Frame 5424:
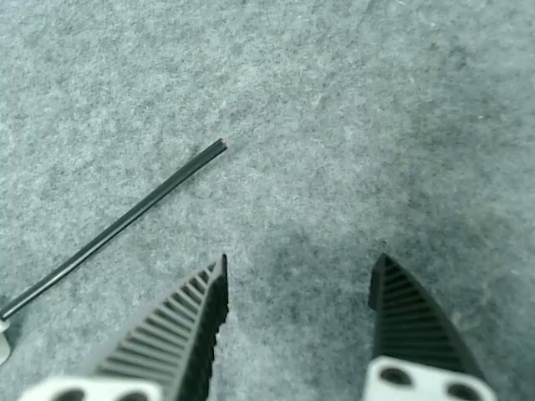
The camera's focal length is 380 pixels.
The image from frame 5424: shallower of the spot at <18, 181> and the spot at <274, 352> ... the spot at <274, 352>
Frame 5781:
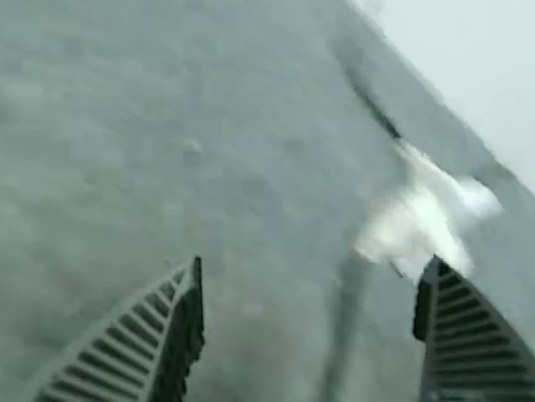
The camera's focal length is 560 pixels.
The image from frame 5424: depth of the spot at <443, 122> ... 16.3cm
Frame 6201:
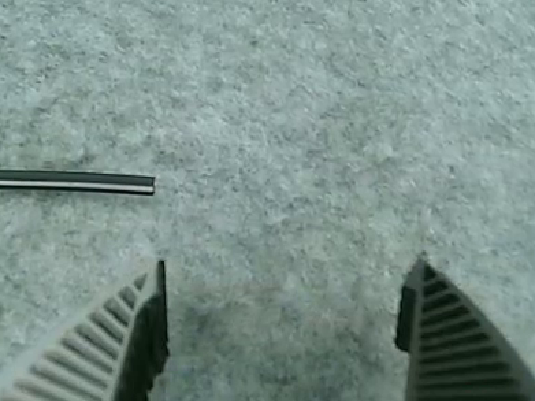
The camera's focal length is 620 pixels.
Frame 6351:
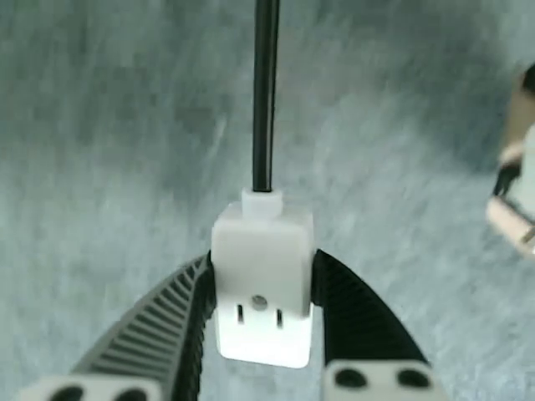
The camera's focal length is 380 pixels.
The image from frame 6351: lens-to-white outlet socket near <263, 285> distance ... 11.4cm
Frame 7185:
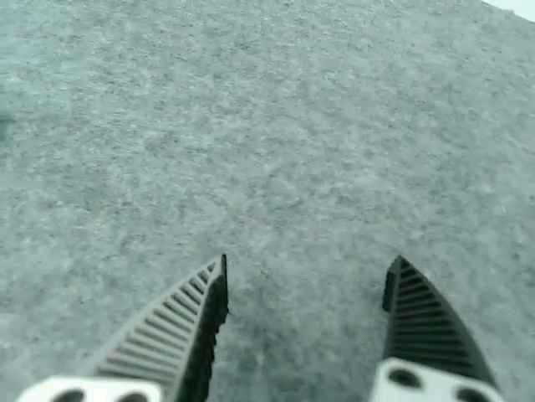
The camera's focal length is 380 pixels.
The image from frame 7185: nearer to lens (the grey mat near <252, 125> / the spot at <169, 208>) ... the spot at <169, 208>
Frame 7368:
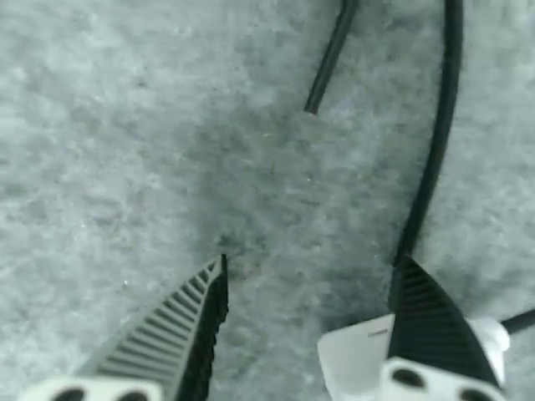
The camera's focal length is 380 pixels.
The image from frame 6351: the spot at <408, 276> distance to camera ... 21.7cm
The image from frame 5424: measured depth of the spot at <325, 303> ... 15.2cm
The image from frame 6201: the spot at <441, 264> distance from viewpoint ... 22.8cm
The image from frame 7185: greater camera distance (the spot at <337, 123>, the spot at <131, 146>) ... the spot at <337, 123>
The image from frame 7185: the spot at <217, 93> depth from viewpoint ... 23.5cm
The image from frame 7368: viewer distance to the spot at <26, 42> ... 10.3cm
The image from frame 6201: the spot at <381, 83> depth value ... 26.4cm
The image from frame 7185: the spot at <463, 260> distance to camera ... 19.8cm
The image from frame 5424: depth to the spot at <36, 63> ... 23.1cm
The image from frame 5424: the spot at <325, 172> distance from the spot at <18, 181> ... 16.6cm
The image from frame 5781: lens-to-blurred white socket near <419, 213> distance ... 29.8cm
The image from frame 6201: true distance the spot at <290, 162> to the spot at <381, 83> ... 6.9cm
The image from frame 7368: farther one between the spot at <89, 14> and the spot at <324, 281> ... the spot at <324, 281>
